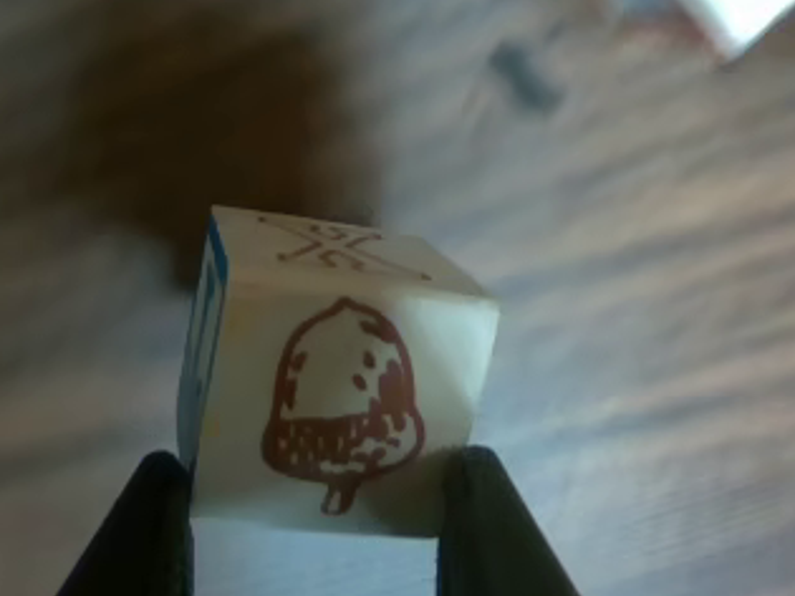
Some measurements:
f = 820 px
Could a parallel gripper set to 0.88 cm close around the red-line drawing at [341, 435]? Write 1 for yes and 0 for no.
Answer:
0
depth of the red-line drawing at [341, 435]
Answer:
About 9 cm
